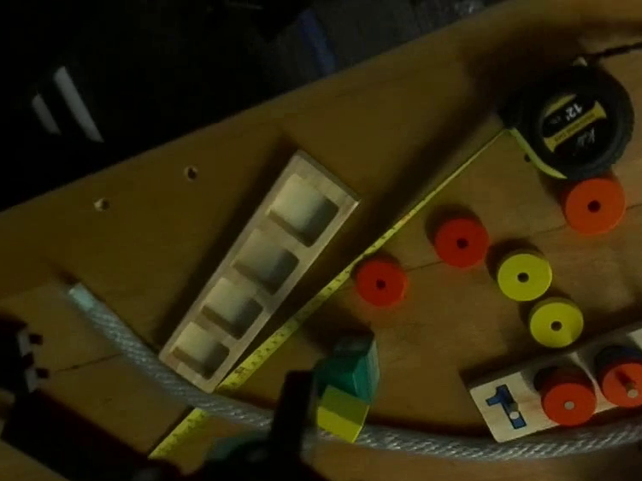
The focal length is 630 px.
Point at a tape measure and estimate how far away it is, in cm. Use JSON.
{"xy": [568, 116], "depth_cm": 35.9}
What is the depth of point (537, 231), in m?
0.425
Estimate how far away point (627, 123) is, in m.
0.354
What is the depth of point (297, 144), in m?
0.435
